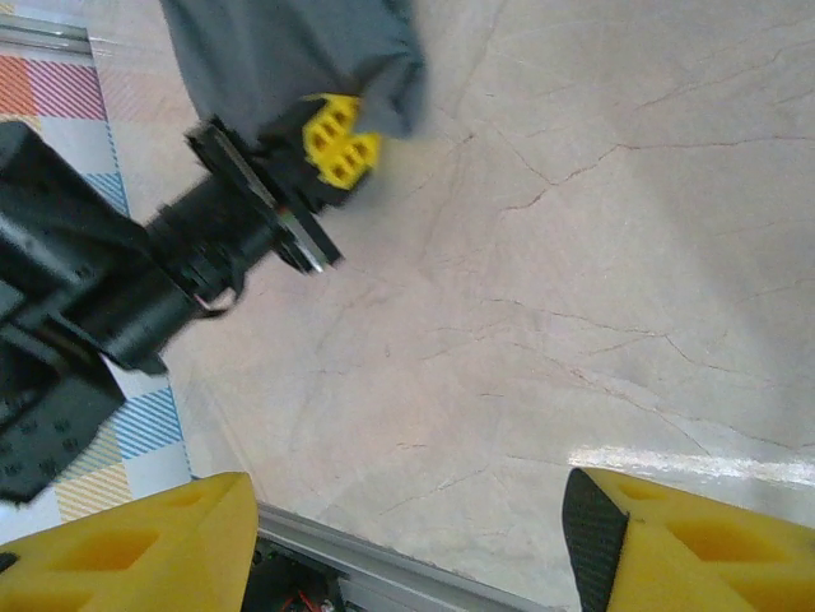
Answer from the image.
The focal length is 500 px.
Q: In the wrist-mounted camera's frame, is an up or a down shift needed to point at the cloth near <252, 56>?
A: Up.
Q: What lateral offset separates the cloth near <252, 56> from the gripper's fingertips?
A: 10.7 centimetres to the left.
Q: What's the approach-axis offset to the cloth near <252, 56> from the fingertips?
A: 32.0 centimetres.
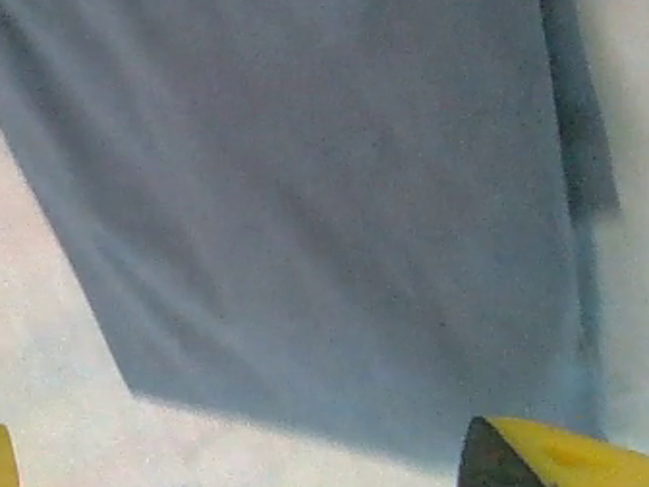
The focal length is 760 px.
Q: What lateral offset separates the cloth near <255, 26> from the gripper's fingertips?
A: 0.7 centimetres to the right.
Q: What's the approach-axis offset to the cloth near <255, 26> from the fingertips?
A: 16.7 centimetres.
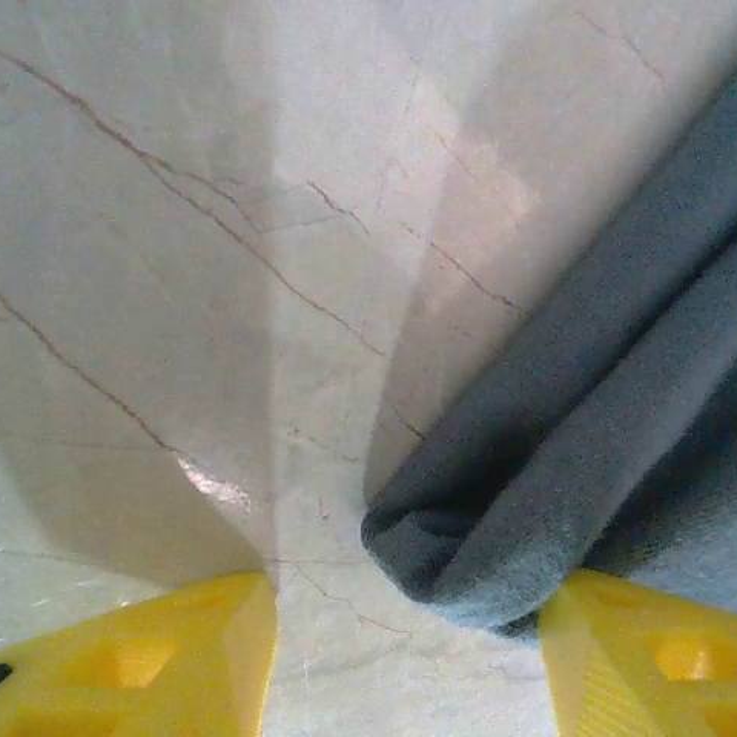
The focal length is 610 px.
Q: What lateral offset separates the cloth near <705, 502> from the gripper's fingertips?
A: 4.7 centimetres to the right.
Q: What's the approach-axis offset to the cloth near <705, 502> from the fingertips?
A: 0.7 centimetres.
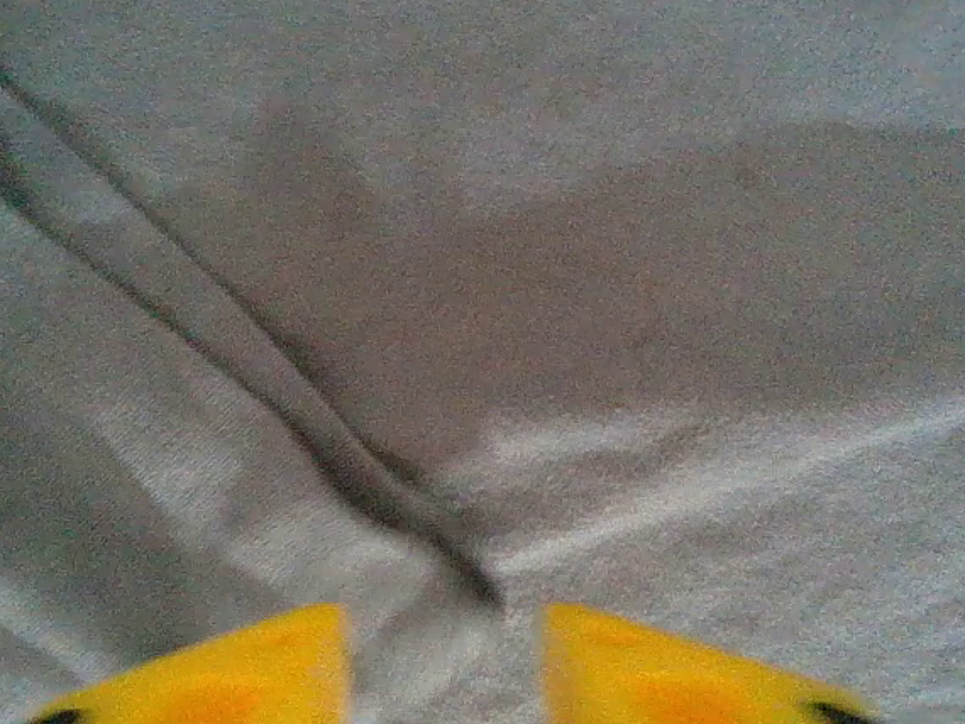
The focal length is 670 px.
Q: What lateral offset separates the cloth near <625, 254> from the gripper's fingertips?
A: 3.2 centimetres to the right.
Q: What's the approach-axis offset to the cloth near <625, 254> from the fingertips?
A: 4.6 centimetres.
